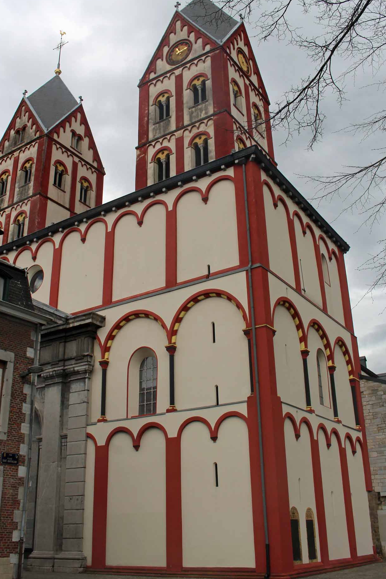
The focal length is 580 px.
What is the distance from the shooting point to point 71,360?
2271 centimetres

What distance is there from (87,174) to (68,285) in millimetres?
12398

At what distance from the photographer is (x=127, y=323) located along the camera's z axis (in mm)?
22157

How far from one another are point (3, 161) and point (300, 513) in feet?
88.6

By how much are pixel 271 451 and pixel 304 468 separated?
2.53 meters

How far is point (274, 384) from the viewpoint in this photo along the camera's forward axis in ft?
59.0

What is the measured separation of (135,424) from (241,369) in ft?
14.6

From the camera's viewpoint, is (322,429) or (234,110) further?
(234,110)

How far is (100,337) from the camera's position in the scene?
22445mm

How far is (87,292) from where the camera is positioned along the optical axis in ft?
79.4

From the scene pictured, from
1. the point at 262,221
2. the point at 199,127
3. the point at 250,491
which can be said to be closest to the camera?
the point at 250,491

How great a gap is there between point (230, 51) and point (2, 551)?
2549cm

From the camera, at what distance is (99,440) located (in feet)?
68.5

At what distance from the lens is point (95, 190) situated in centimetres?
3555

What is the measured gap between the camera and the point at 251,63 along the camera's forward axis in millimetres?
32470

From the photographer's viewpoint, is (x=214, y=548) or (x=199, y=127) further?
(x=199, y=127)

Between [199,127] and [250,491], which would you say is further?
[199,127]

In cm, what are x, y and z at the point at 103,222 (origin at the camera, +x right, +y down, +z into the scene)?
(-388, -288, 2494)

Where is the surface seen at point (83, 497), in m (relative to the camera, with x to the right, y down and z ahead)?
(-3.83, 7.24, 20.48)

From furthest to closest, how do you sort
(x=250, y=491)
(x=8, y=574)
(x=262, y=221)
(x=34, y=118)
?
(x=34, y=118)
(x=262, y=221)
(x=250, y=491)
(x=8, y=574)

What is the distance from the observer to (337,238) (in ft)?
91.8

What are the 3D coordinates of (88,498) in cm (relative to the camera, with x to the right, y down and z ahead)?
(-365, 726, 2045)

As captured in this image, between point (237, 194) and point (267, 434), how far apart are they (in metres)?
8.57
